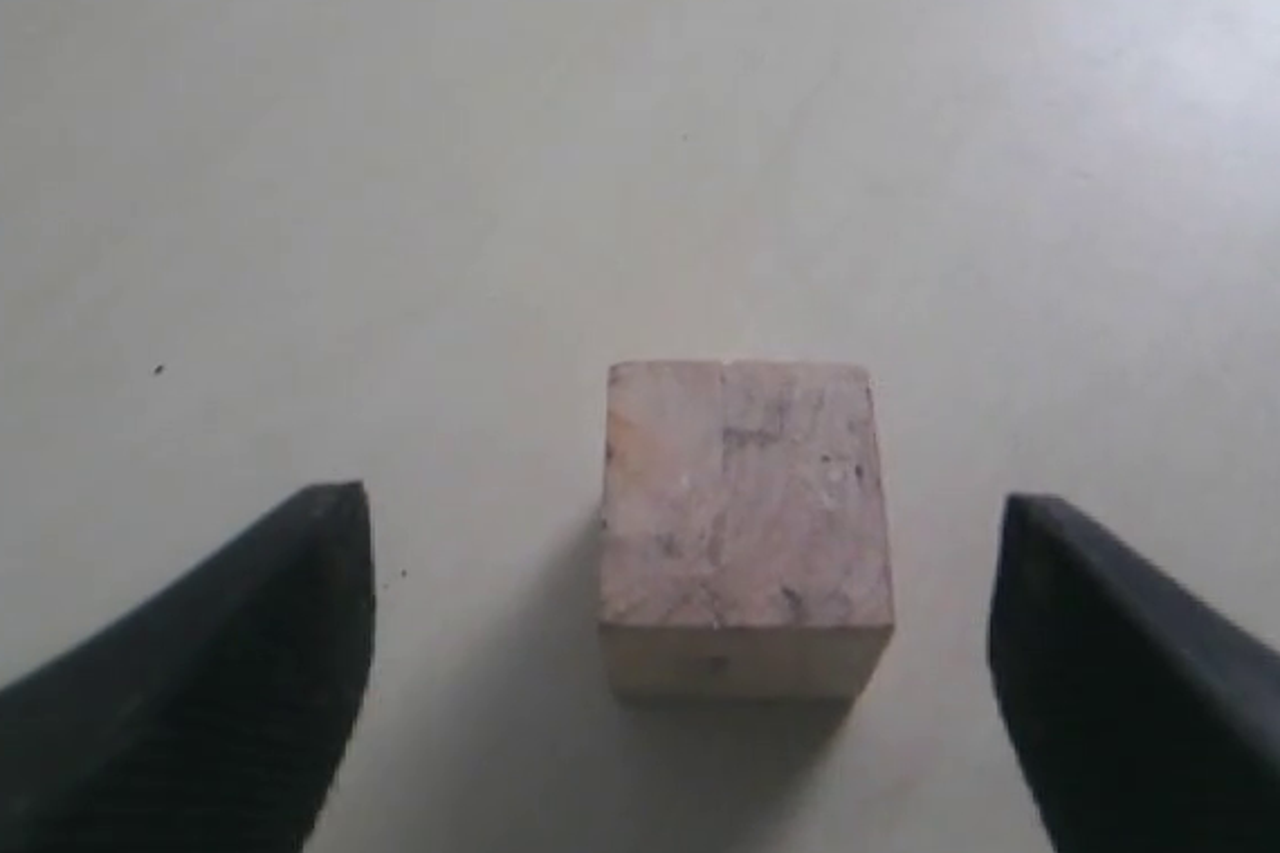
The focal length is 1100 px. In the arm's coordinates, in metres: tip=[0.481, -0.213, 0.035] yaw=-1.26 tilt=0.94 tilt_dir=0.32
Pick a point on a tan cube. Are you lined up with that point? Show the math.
Tan cube: at (744, 584)
Spot straight below the gripper: (698, 643)
Offset right in the picture ≈ 0.006 m
Offset up in the picture ≈ 0.006 m
Picture right, in the arm's axes = (cos(yaw), sin(yaw)) = (cos(-1.26), sin(-1.26)) = (0.306, -0.952)
Picture up, in the arm's axes = (-sin(yaw), cos(yaw)) = (0.952, 0.306)
Move = offset right * picture right + offset up * picture up = 0.006 * (0.306, -0.952) + 0.006 * (0.952, 0.306) = (0.008, -0.004) m
New position = tip + move = (0.481, -0.213) + (0.008, -0.004) = (0.489, -0.217) m
Length of the move = sqrt(0.008^2 + (-0.004)^2) = 0.009 m
Lined up (within 0.02 m)? 0.009 < 0.02, so yes
